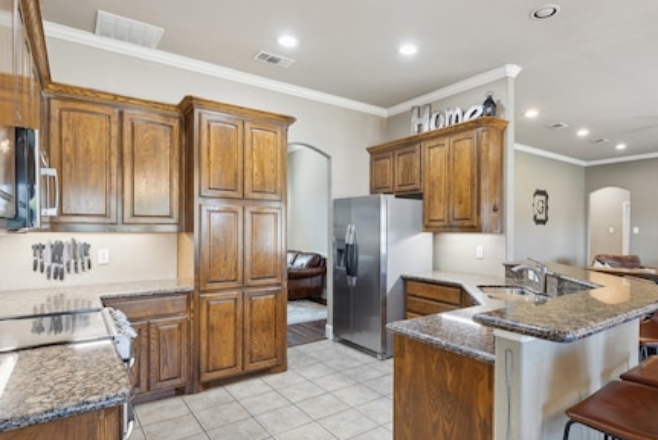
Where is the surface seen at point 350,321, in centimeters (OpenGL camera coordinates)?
(26, -115, -461)

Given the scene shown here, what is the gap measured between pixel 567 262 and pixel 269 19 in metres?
8.29

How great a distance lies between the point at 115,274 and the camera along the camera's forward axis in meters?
3.61

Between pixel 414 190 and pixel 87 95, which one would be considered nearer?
pixel 87 95

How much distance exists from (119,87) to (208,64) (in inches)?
31.7

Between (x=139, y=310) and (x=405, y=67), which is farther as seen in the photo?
(x=405, y=67)

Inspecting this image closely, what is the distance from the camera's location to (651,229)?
7.89 m

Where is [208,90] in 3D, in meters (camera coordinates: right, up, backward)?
(-1.14, 1.24, -4.11)

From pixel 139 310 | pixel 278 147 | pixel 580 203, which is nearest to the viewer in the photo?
pixel 139 310

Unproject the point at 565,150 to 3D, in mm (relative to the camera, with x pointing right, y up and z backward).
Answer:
(4775, 1390, -7833)

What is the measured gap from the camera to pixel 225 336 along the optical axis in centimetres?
352

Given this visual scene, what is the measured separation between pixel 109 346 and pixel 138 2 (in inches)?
97.2

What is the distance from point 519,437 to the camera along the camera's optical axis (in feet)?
4.54

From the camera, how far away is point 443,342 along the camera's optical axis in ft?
5.30

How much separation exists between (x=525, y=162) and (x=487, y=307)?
6674 mm

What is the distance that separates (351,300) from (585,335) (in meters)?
3.47

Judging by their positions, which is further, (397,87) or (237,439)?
(397,87)

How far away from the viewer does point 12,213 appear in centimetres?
139

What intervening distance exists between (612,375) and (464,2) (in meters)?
2.49

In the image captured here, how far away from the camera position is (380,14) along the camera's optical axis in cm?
301

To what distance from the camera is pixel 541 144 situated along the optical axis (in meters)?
7.40

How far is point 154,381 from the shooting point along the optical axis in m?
3.24

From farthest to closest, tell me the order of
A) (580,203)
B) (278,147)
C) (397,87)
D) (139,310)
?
(580,203) → (397,87) → (278,147) → (139,310)
